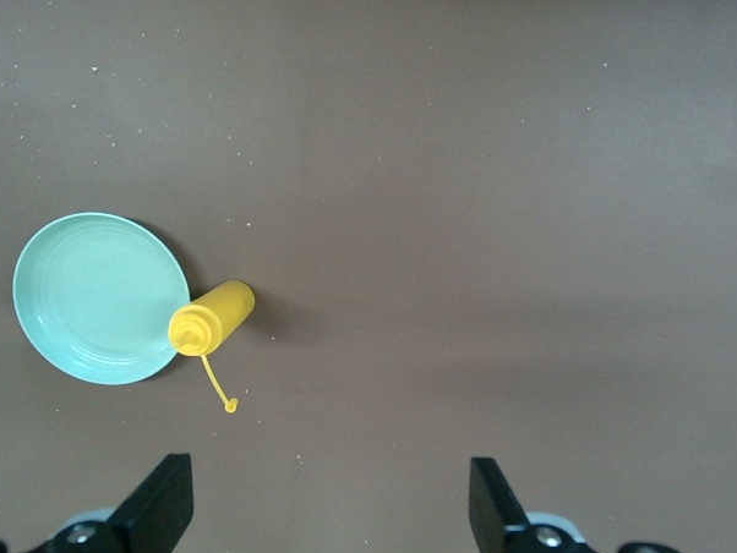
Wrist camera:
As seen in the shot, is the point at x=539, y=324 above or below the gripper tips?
Above.
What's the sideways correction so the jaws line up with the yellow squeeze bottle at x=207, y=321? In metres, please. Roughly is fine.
Left 0.13 m.
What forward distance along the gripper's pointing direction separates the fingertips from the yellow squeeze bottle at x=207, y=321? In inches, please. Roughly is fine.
10 in.
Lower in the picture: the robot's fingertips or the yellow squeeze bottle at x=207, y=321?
The robot's fingertips.
